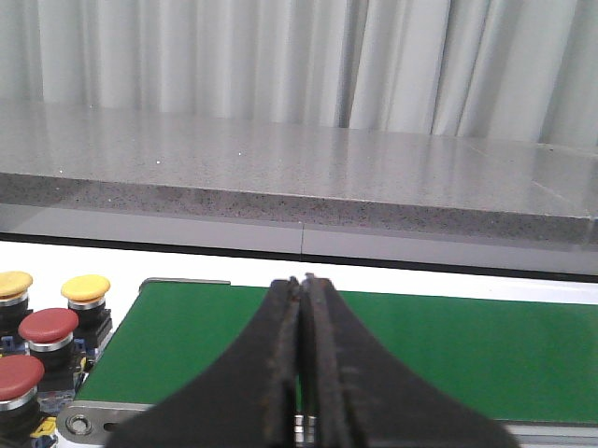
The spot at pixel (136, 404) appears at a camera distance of 271 mm.
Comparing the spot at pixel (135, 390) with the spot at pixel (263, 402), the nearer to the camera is the spot at pixel (263, 402).
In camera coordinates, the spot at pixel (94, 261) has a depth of 586 mm.
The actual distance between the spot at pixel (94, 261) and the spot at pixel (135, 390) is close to 345 mm.
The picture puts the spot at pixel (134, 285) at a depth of 538 mm.
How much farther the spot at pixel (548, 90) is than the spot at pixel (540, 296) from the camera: 432 mm.
